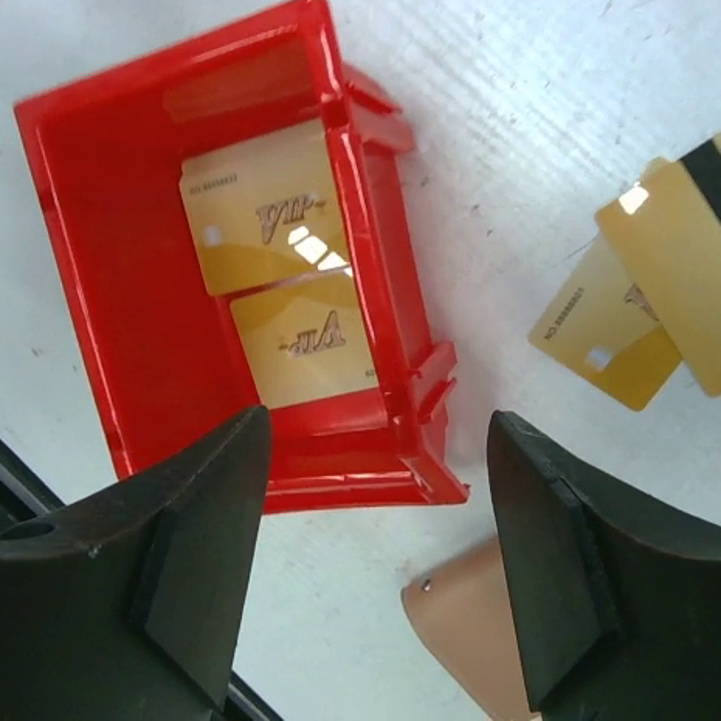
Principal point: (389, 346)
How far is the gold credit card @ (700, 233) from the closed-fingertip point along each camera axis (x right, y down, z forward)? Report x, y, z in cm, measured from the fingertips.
(11.9, -6.1, 7.6)
